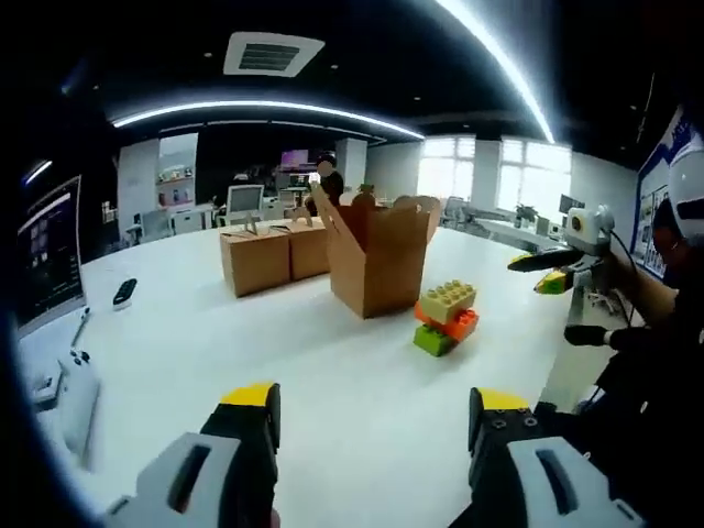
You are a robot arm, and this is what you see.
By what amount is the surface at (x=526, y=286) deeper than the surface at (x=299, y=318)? Approximately 155 mm
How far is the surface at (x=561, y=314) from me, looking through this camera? Approximately 314 mm
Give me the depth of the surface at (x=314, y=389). Approximately 176 mm
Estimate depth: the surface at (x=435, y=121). Approximately 3864 mm
